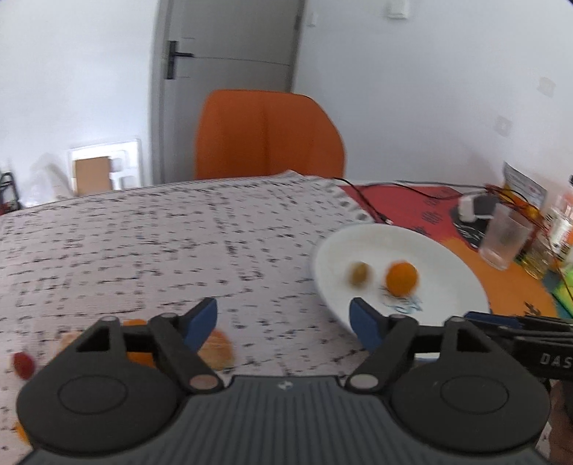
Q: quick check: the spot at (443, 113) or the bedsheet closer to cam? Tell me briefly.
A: I can't tell, because I don't see any bedsheet.
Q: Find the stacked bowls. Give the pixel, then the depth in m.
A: I can't find the stacked bowls in this picture.
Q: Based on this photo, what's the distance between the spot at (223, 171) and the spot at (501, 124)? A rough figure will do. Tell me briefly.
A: Estimated: 0.80m.
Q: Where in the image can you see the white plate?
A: (451, 294)
